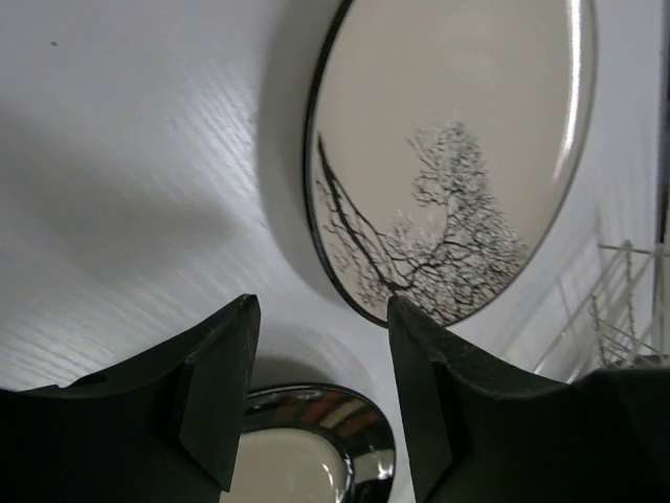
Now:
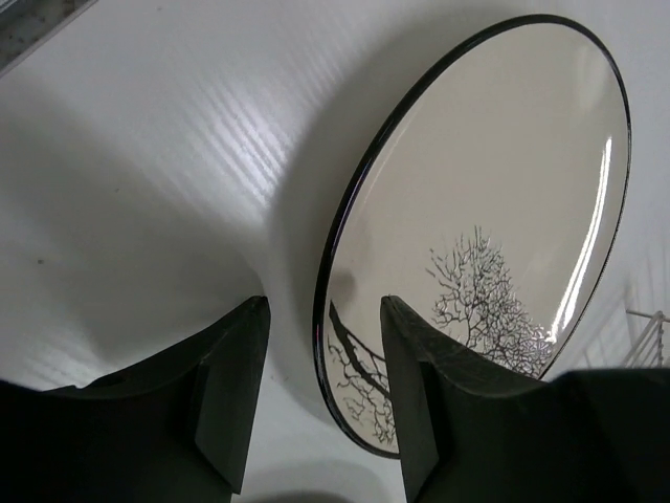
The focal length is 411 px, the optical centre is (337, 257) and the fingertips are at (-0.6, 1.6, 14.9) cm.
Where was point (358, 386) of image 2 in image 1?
[343, 239]
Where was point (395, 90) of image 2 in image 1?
out of view
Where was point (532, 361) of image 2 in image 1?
[507, 261]
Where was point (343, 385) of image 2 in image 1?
[330, 230]
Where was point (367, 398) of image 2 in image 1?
[352, 256]
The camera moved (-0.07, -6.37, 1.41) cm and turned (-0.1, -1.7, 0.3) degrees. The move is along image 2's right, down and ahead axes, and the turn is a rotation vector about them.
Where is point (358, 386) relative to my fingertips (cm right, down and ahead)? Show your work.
In image 1: (343, 239)
Lens distortion: small
Corrected for the turn = (343, 239) rotated by (0.1, 1.7, -0.3) degrees = (355, 238)
Disparity in y = 238 - 386 = -148 px
Pixels from centre = 238 - 257 = -19 px
Depth = (focal length × move down - pixels from centre × move ahead) / disparity = (411 × (-6.37) - (-19) × 1.41) / (-148) = (-2618.07 - (-26.79)) / (-148) = -2591.28 / (-148) = 17.5 cm
Right of the camera = (x - centre x) × depth / focal length = (358 - 337) × 17.5 / 411 = 0.9 cm
Down from the camera = (y - centre y) × depth / focal length = (386 - 257) × 17.5 / 411 = 5.5 cm
From the fingertips = (right, down, depth) - fingertips = (0.9, 5.5, 17.5) - (-0.6, 1.6, 14.9) = (1.5, 3.9, 2.6) cm
Between the fingers? no
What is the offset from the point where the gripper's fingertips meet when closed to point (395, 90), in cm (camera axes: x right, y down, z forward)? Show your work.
In image 1: out of view, so can't triangulate
Depth by eye ≈ 14.8 cm
Right of the camera = (x - centre x) × depth / focal length = (395 - 337) × 14.8 / 411 = 2.1 cm
Down from the camera = (y - centre y) × depth / focal length = (90 - 257) × 14.8 / 411 = -6.0 cm
From the fingertips = (right, down, depth) - fingertips = (2.1, -6.0, 14.8) - (-0.6, 1.6, 14.9) = (2.7, -7.6, -0.1) cm
Between the fingers? no
